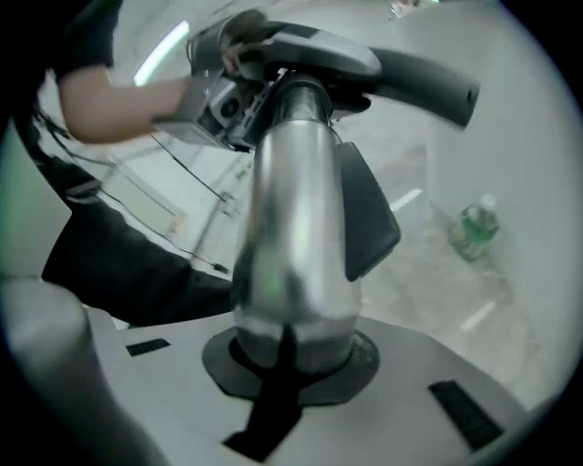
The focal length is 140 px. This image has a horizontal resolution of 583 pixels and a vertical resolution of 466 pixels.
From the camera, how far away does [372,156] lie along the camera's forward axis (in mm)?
747

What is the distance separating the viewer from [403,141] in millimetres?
655

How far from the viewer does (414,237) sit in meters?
0.38

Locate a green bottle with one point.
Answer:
(473,227)

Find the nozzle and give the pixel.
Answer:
(365,64)

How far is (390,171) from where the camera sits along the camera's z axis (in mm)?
592

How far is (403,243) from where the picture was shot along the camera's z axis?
1.299 feet

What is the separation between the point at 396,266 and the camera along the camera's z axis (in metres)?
0.38

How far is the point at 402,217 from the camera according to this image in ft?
1.45

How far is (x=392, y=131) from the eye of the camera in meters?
0.78
